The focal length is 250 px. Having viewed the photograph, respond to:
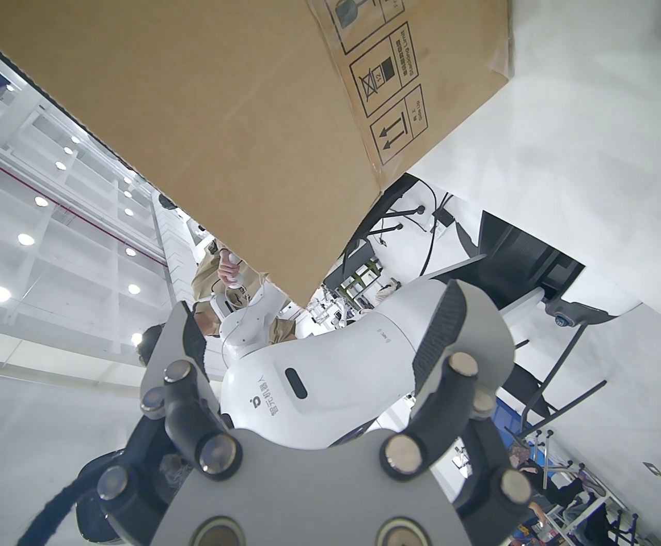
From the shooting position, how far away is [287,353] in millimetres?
518

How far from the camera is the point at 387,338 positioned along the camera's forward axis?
529mm

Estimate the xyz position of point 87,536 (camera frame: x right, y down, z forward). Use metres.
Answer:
(-0.368, 0.422, 0.365)

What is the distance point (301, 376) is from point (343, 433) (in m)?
0.12

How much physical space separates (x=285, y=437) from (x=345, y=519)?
430mm

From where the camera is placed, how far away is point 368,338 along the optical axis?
1.750ft

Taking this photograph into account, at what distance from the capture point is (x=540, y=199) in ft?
0.85

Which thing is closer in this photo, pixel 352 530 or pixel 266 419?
pixel 352 530

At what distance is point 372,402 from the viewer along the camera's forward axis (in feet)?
1.55

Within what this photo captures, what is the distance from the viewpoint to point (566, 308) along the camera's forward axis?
2.198 ft

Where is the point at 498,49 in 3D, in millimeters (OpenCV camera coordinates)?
(148, -182, 174)

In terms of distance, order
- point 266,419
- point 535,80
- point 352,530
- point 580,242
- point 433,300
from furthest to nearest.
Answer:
1. point 433,300
2. point 266,419
3. point 580,242
4. point 535,80
5. point 352,530

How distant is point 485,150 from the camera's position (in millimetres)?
277

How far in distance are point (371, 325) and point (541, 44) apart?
1.635ft

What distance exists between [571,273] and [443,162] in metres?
0.59

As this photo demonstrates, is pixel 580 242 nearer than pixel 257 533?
No

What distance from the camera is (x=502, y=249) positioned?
0.76 m

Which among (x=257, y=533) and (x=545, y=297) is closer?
(x=257, y=533)

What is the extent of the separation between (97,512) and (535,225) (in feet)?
2.60

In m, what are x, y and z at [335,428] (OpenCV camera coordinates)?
(0.036, 0.270, 0.440)

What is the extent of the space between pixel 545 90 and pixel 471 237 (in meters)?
0.86

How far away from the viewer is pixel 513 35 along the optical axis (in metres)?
0.17

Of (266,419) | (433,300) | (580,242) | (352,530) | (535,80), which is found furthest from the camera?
(433,300)
